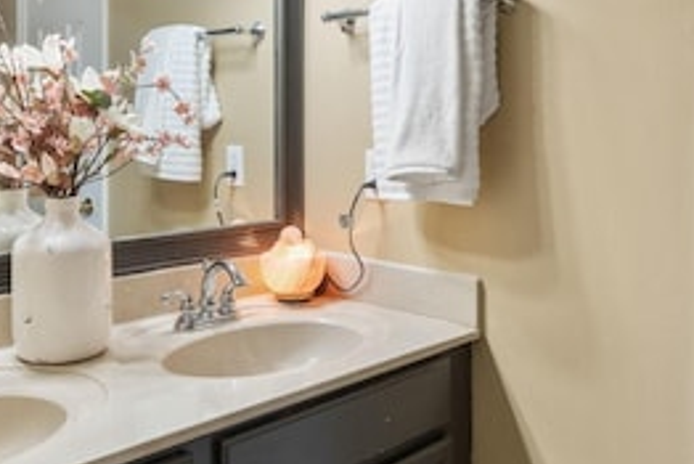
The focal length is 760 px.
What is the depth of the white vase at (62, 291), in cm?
137.4
